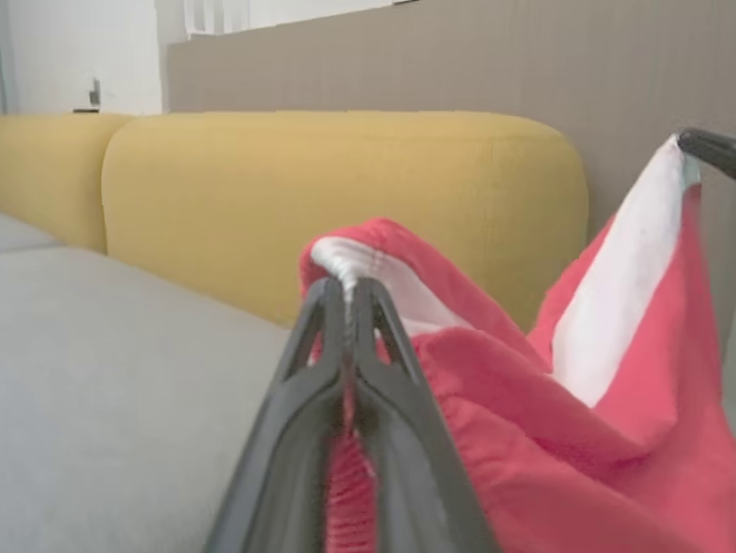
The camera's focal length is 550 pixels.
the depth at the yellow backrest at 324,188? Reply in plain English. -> Maybe 33 inches.
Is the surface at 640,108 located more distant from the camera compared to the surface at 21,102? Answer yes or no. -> No.
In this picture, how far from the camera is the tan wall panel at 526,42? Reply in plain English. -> Close to 35 inches.
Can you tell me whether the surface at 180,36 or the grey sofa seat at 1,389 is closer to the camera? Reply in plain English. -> The grey sofa seat at 1,389 is the nearer one.
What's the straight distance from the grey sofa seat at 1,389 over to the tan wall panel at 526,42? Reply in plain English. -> approx 36 inches
